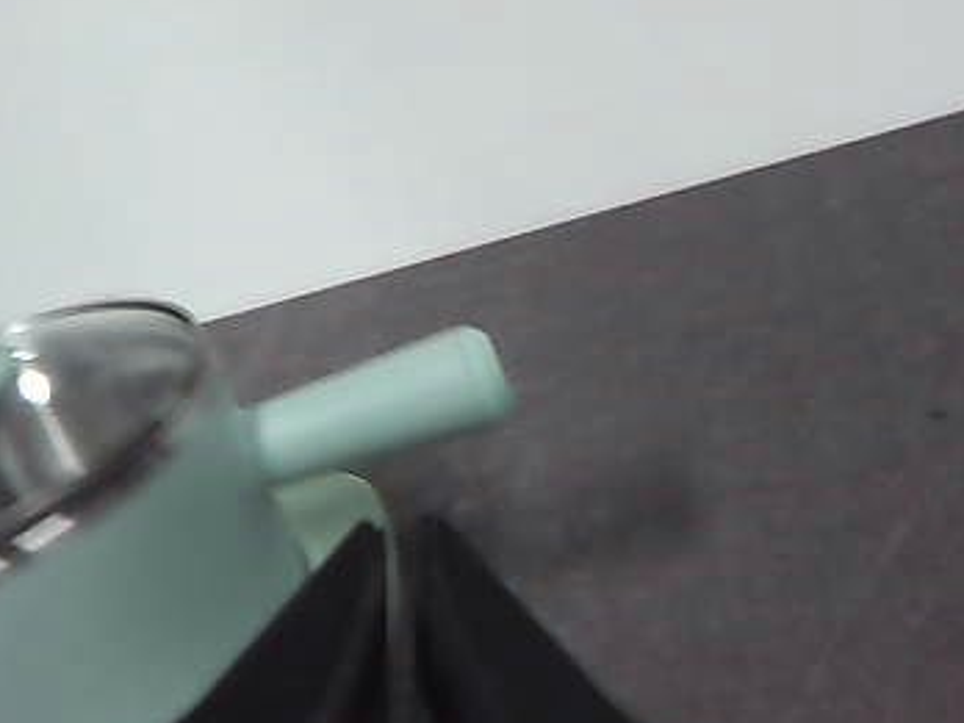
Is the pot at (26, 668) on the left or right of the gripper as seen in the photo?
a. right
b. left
b. left
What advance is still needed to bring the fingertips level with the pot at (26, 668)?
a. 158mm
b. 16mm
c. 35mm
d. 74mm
a. 158mm
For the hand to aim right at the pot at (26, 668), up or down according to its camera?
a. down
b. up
a. down
